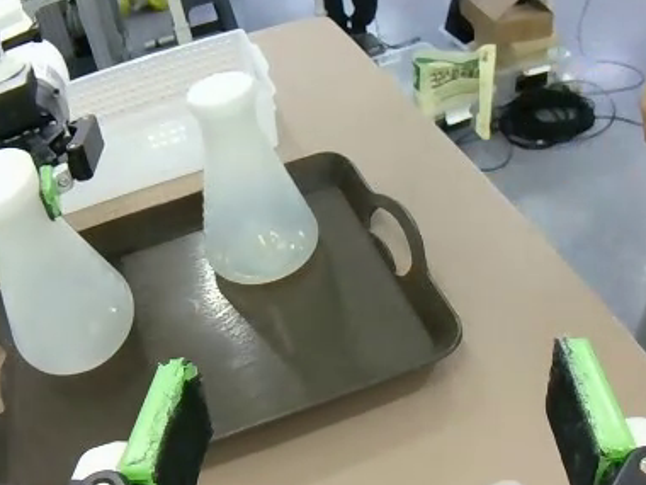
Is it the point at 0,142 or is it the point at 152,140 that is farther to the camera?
the point at 152,140

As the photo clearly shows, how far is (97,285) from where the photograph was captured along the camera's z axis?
43.4cm

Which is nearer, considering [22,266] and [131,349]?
[22,266]

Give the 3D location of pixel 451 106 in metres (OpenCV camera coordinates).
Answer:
(0.436, -0.464, 2.038)

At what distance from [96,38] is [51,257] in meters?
2.30

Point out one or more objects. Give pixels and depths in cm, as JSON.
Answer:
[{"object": "held flask", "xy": [43, 281], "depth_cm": 38.3}, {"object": "free flask", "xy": [245, 203], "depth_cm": 48.2}, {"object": "tray", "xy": [281, 354], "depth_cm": 47.5}]

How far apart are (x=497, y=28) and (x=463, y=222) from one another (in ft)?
5.74

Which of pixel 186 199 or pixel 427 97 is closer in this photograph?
pixel 186 199

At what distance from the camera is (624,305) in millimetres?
1482

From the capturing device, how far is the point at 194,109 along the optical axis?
0.43 metres

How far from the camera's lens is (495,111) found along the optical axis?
6.999ft

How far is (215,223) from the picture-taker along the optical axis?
1.644 ft

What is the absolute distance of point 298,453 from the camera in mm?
412

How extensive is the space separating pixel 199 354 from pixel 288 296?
0.09 metres

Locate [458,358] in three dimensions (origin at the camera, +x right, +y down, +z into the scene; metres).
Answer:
(0.100, 0.087, 0.449)

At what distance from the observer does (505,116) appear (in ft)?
6.81

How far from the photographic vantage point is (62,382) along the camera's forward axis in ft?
1.59

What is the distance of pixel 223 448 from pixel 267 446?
33 millimetres
